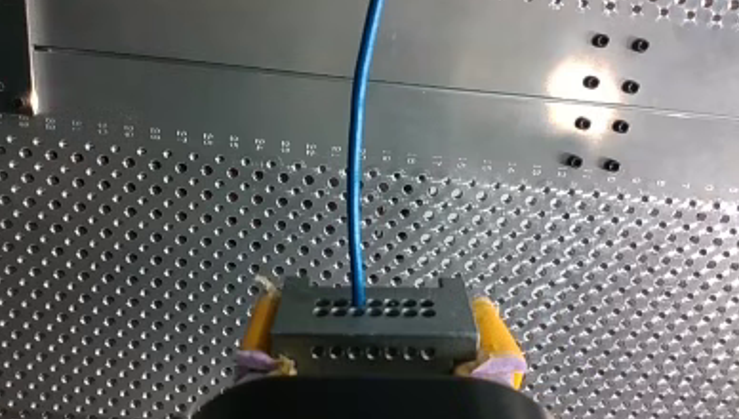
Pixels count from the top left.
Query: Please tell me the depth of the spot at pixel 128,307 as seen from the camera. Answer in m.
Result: Depth: 0.489 m.
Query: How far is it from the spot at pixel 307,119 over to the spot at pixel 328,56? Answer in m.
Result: 0.050 m
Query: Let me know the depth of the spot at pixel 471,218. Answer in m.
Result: The depth is 0.471 m.
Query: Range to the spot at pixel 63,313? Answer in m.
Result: Maybe 0.489 m.
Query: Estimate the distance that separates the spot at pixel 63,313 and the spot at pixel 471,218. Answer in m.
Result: Roughly 0.355 m in a straight line.
